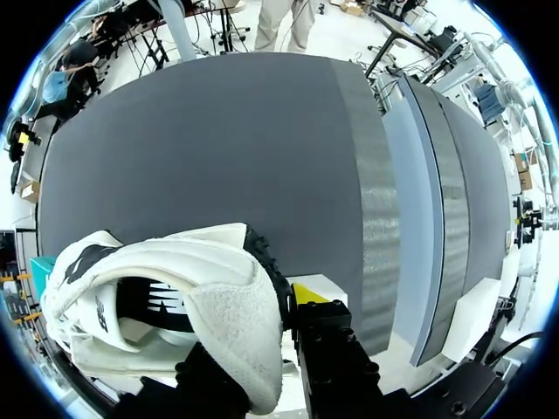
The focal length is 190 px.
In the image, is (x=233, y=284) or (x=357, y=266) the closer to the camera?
(x=233, y=284)

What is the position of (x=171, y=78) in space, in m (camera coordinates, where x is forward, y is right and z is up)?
(0.401, -0.345, 0.441)

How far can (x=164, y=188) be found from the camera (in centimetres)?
38.0

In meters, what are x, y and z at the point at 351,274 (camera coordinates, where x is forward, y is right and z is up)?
(0.400, 0.175, -0.144)

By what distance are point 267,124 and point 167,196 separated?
29.7 cm

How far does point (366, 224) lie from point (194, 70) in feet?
2.237

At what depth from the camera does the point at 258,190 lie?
1.304ft

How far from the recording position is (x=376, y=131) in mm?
437

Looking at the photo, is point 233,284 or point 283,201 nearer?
point 233,284

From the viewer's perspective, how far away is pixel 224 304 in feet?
0.200

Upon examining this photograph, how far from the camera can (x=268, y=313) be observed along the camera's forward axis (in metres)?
0.072

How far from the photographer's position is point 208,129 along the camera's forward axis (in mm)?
399

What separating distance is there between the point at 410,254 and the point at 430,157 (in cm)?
40.1

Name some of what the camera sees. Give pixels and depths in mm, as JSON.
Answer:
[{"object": "shoe", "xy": [167, 271], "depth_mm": 64}, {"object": "padded heel collar", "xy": [237, 332], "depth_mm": 58}]

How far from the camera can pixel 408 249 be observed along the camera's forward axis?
63.1 cm

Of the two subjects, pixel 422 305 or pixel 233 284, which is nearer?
pixel 233 284

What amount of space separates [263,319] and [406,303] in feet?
2.791

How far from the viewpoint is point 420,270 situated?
545 mm
